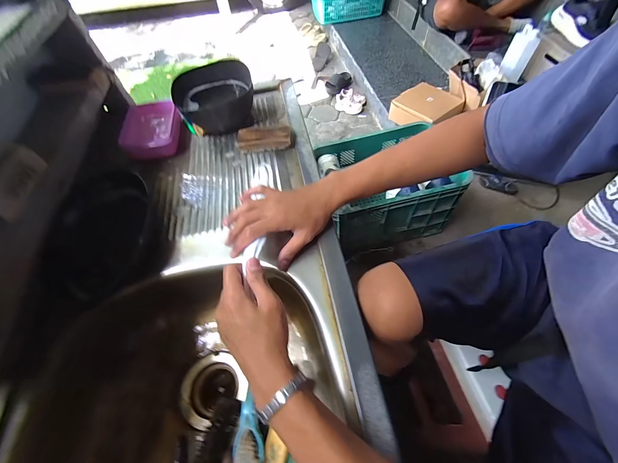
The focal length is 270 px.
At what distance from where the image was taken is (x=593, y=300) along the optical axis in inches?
9.85

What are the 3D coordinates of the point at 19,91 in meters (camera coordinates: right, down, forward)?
(-0.449, -0.217, 0.414)

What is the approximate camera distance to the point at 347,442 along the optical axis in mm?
237

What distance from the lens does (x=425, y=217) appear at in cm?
102.6

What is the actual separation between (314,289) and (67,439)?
1.280 ft

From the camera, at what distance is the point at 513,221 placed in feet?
4.02

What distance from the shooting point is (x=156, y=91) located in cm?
208.8

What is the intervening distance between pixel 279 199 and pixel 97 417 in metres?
0.41

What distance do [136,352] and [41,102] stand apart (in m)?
0.44

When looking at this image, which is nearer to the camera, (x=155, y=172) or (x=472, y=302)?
(x=472, y=302)

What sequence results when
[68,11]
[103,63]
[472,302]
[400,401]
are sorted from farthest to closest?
[400,401] → [103,63] → [68,11] → [472,302]

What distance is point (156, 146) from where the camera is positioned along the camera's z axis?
53.3 centimetres

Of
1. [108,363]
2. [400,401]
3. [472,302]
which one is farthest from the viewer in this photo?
[400,401]

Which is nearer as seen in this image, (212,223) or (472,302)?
(472,302)

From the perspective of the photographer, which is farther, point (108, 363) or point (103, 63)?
point (103, 63)

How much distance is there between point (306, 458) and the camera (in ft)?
0.76

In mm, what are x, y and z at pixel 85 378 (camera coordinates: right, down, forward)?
(-326, 215, 389)

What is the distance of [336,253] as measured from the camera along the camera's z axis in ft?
1.31

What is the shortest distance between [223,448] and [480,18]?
217.5cm

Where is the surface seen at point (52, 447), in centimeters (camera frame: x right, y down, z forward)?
(-33.6, 28.2, 34.9)

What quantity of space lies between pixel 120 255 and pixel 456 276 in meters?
0.50

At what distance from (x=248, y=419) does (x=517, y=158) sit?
48.4 centimetres

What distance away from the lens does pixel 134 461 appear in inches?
15.19
